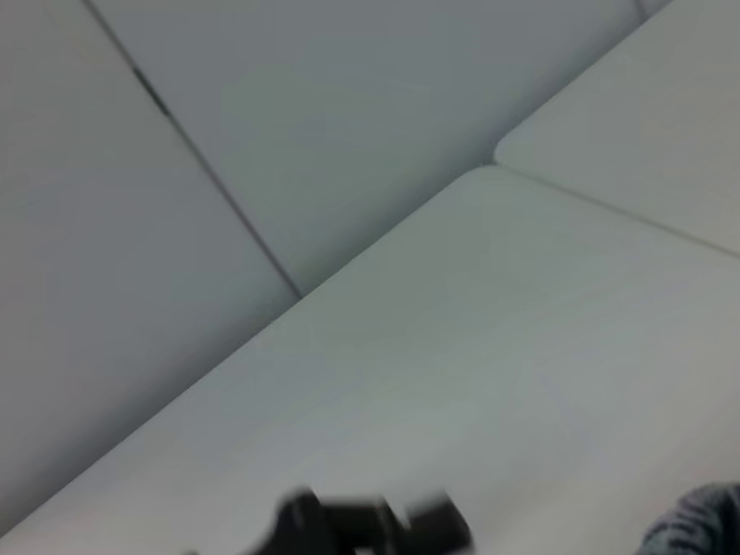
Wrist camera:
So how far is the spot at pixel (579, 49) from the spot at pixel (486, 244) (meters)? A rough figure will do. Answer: 0.22 m.
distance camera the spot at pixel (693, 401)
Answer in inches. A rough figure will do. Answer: 20 in.
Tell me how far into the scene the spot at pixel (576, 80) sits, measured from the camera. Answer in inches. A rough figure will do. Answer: 32 in.
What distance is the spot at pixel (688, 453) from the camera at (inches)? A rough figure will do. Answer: 19 in.
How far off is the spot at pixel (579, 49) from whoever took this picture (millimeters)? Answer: 816 mm.
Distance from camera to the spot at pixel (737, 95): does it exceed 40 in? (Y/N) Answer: N.
